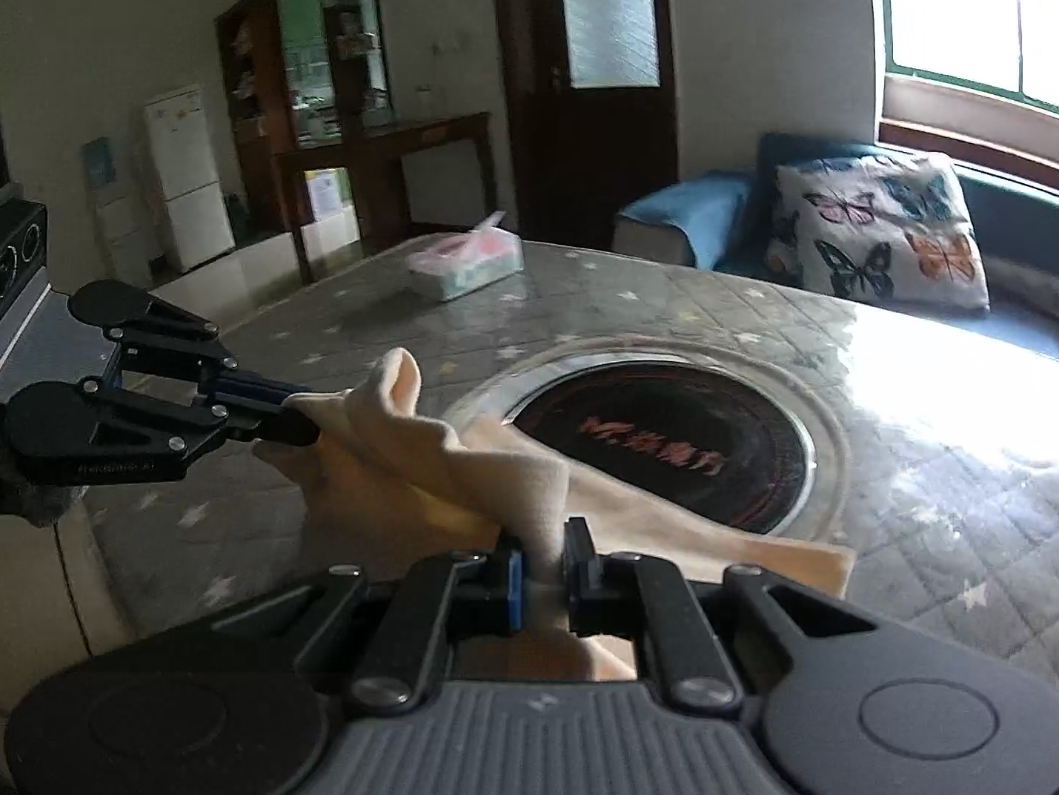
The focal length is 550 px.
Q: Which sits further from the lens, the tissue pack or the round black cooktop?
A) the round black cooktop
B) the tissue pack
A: B
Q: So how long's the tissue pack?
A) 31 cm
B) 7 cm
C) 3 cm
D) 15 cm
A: D
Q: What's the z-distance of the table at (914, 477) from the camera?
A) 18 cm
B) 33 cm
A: B
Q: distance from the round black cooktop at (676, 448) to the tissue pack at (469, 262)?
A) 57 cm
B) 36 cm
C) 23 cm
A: B
